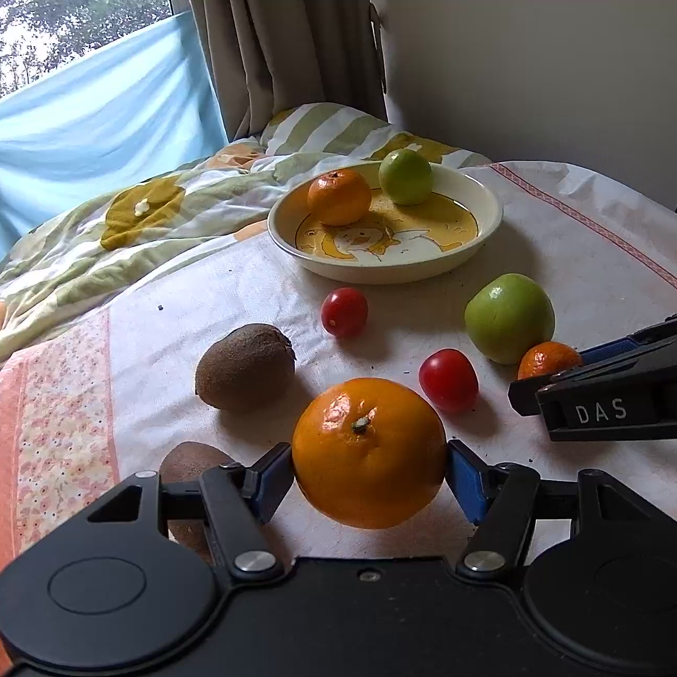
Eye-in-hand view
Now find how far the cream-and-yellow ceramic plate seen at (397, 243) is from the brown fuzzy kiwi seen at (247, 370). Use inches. It's about 7.0 inches.
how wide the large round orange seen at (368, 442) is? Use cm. 5.5 centimeters, roughly.
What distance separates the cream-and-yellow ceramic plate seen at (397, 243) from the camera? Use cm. Looks like 31.8 centimeters.
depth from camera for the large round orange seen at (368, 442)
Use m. The depth is 0.126 meters.
